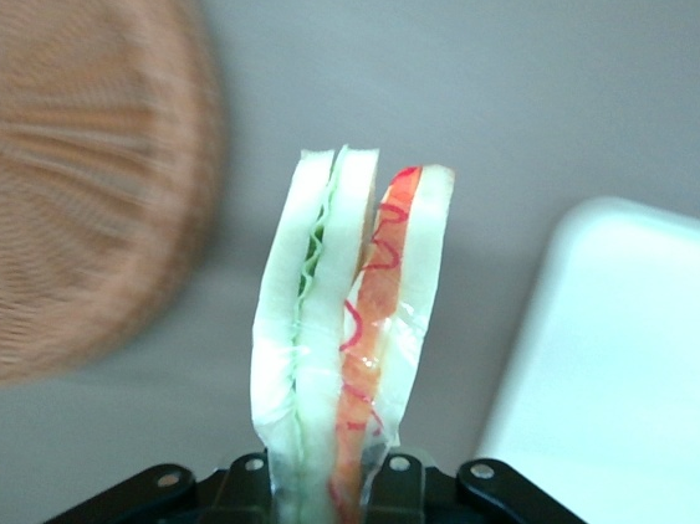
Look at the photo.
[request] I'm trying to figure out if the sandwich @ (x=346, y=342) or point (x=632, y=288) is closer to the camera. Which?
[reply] sandwich @ (x=346, y=342)
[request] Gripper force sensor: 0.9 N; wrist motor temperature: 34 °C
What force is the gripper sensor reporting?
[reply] 0.9 N
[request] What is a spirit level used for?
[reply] A spirit level is used to check whether a surface is perfectly horizontal or vertical.
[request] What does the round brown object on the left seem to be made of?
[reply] Woven wicker or rattan
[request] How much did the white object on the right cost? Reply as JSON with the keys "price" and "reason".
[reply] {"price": null, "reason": "can't tell the price from a photo"}
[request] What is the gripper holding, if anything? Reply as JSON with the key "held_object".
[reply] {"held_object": "wrapped sandwich"}
